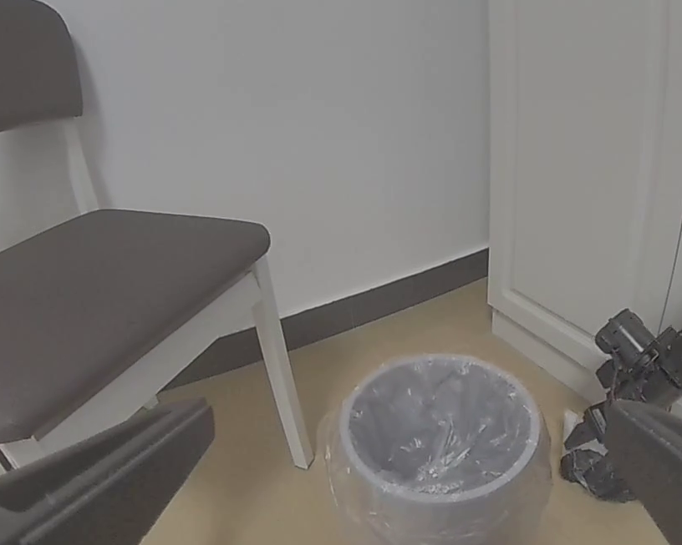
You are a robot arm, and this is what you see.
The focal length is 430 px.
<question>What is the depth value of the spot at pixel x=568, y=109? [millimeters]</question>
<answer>571 mm</answer>
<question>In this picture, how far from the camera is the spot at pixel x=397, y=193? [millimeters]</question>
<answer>981 mm</answer>
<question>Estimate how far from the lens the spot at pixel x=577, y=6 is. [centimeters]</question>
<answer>48.4 cm</answer>
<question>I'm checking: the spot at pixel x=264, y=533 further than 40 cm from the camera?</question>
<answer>yes</answer>
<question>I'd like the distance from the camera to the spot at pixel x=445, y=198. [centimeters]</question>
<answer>104.3 cm</answer>
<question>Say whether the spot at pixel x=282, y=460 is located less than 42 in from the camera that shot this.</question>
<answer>yes</answer>
